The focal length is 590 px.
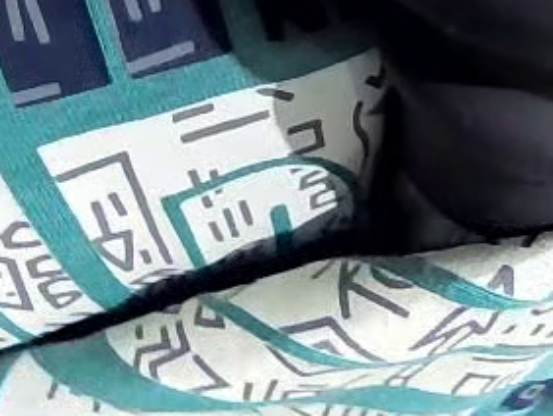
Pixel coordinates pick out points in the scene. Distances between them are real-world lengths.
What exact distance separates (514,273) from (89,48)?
0.050 meters

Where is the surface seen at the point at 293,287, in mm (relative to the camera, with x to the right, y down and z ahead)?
(2, 9, 71)

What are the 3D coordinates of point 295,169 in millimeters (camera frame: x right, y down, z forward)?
(2, -5, 69)

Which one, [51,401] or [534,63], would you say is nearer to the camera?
[534,63]

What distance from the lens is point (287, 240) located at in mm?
74

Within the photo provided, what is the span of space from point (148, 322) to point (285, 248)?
0.020m

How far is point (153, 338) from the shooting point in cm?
7.6

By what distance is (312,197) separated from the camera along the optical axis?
7.2 cm

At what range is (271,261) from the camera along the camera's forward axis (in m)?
0.075

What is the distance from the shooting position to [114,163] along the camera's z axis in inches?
2.41

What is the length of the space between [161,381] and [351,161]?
3.6 cm

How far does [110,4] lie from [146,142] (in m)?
0.014

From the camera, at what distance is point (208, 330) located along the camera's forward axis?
0.242 feet

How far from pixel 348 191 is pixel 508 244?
0.019 metres

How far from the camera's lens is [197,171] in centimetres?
6.6

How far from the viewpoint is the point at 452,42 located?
55 mm

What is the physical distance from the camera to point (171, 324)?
2.96 inches

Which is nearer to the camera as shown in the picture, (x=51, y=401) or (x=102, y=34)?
(x=102, y=34)

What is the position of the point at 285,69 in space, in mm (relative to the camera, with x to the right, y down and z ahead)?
(1, -15, 61)

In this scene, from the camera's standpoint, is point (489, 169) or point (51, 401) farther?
point (51, 401)
